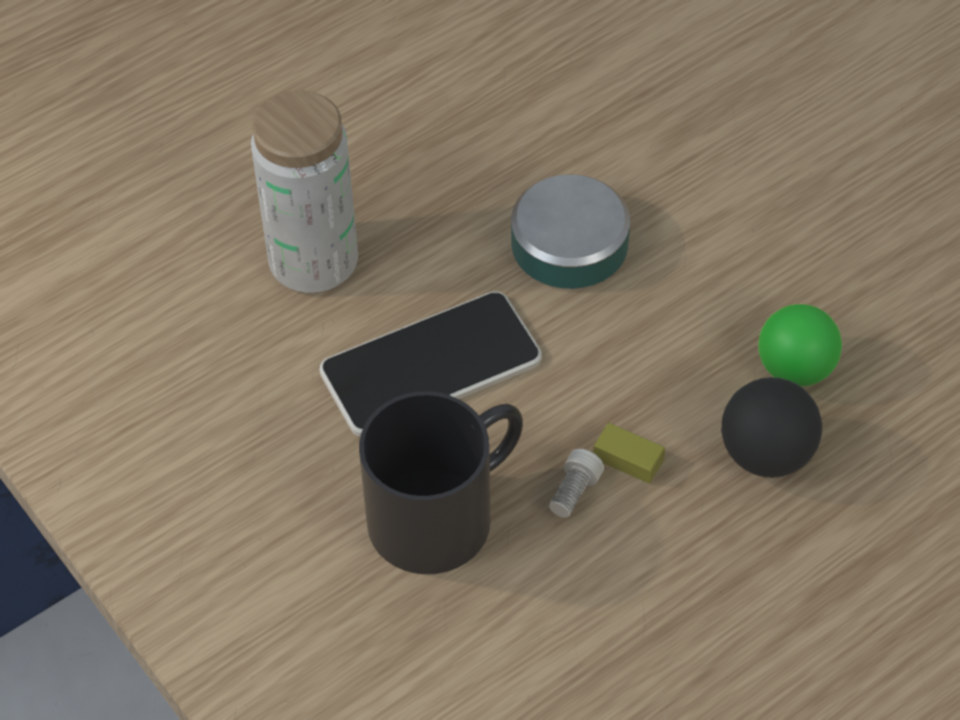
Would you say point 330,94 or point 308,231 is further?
point 330,94

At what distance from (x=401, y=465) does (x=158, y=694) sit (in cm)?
105.1

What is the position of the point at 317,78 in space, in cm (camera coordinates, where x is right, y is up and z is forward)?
(-12.5, 21.7, 169.1)

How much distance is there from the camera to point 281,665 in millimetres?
1395

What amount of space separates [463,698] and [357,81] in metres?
0.535

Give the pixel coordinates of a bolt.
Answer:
(576, 480)

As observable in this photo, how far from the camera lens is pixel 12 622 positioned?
2.462 m

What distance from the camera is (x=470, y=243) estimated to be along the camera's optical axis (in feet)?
5.229

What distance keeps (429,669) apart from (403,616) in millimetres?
42

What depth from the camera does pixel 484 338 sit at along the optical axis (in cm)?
153.3

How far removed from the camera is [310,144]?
1451 millimetres

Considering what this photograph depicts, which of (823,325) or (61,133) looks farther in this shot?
(61,133)

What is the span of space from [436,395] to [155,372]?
0.773ft

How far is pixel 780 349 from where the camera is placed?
147.8cm

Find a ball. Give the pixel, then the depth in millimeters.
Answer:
(771, 427), 1423 millimeters

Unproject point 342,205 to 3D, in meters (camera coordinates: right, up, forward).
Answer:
(-0.094, 0.106, 1.506)

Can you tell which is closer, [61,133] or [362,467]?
[362,467]

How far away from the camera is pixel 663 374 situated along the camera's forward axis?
59.97 inches

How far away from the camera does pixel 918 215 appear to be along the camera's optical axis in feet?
5.261
